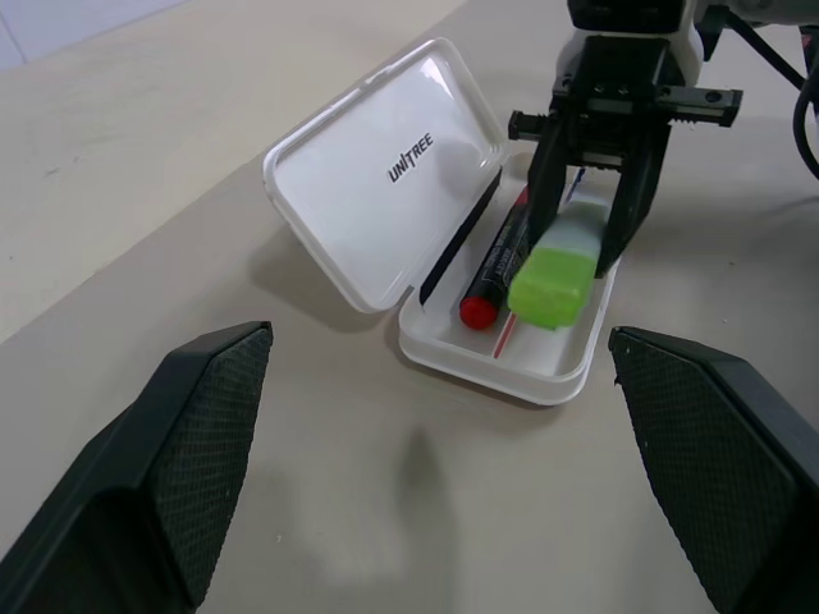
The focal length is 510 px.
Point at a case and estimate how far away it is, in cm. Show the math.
Pixel: (385, 184)
Opposite edges: (342, 96), (565, 402)
Apparent size = √((565 − 342)² + (402 − 96)²) = 379 px
Physical size ≈ 16.9 cm
Distance from the camera = focal length × physical size / apparent size = 510 × 16.9 / 379 = 22.7 cm
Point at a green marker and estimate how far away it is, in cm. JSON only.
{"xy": [550, 288], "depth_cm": 18.9}
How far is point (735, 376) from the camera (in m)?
0.072
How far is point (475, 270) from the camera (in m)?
0.272
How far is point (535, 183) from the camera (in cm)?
22.4
